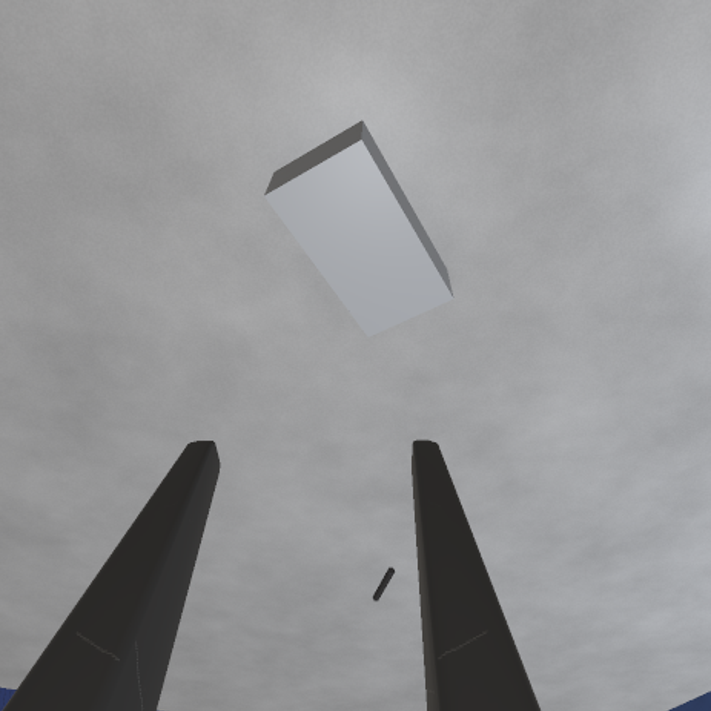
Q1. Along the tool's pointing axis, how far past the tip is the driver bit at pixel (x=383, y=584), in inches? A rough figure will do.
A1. Around 4 inches

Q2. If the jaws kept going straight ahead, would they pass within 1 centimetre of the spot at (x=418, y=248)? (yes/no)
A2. No

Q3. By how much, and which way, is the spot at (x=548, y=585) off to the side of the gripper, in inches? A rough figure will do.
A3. 5 inches to the right

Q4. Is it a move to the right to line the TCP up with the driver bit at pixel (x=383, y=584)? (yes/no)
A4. Yes

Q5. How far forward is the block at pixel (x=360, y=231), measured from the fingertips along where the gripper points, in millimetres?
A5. Around 82 millimetres

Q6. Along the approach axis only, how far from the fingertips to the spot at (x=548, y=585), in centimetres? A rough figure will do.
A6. Around 11 centimetres

